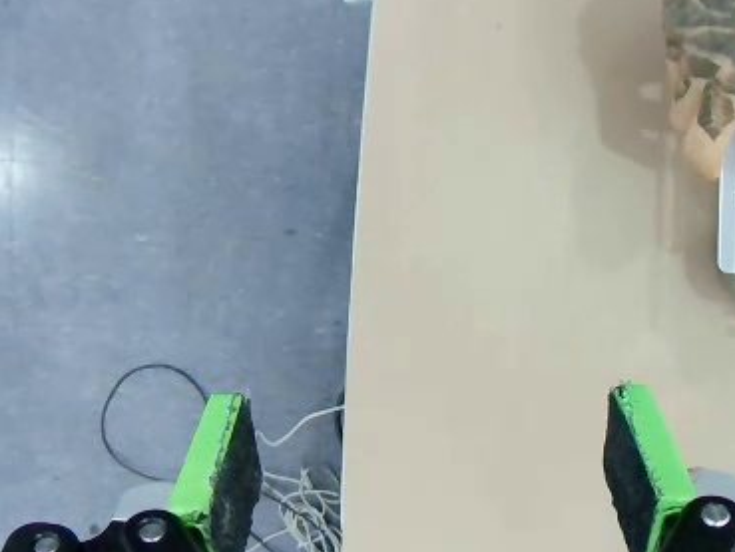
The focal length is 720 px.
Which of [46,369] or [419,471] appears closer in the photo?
[419,471]

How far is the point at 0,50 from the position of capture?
124.9cm

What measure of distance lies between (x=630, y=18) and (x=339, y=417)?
1128 millimetres

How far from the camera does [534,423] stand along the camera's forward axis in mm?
460

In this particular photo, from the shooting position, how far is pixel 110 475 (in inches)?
55.74

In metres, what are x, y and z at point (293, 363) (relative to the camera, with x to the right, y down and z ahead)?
(-0.145, 0.171, 1.399)

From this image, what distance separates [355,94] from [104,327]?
2.173 feet

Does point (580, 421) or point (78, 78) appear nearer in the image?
point (580, 421)

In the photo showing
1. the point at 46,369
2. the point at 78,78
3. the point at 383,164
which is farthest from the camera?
the point at 46,369

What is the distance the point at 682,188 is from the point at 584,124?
0.266ft

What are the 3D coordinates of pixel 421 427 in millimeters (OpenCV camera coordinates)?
(33, 97, 454)

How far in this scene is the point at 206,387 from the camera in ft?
4.578

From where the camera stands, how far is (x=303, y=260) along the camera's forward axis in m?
1.363

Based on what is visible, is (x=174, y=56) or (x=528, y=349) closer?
(x=528, y=349)

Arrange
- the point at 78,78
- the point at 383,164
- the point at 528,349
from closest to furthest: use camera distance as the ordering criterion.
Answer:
the point at 383,164 < the point at 528,349 < the point at 78,78

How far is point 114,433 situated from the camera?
1.400 metres

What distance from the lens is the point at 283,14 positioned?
127.7cm

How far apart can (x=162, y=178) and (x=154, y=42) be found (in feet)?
0.834

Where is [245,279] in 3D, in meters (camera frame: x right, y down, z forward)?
(-0.232, 0.009, 1.362)

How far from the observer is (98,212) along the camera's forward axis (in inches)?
51.92

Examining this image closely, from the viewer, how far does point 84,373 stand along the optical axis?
1374 millimetres

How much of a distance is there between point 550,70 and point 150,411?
1.192 metres

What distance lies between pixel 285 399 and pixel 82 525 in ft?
1.811
